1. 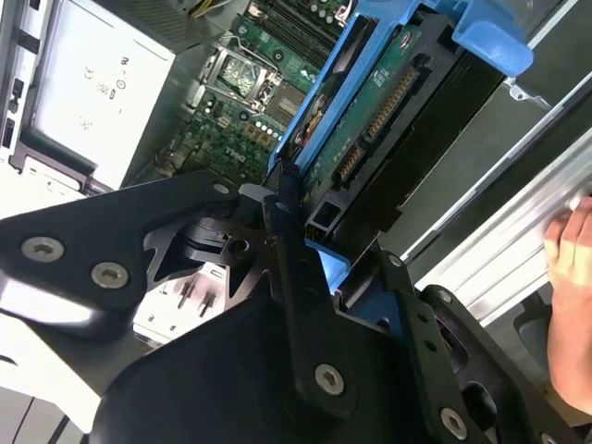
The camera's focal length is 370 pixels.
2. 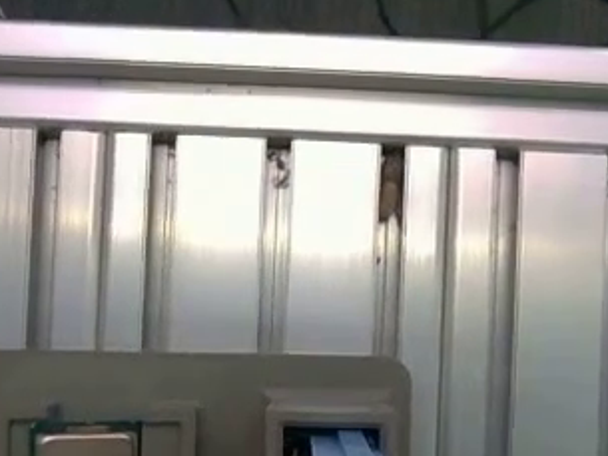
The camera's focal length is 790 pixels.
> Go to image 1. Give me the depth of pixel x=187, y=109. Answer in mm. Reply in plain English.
Close to 411 millimeters.
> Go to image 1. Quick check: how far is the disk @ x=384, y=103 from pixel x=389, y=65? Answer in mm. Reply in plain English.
roughly 14 millimeters
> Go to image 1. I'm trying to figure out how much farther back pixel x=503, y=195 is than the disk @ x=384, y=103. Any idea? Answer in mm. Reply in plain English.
It's 164 millimeters farther away.
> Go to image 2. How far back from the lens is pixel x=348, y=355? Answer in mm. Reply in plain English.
Estimated at 268 millimeters.
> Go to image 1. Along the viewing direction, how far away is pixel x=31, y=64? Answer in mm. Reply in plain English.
250 millimeters.
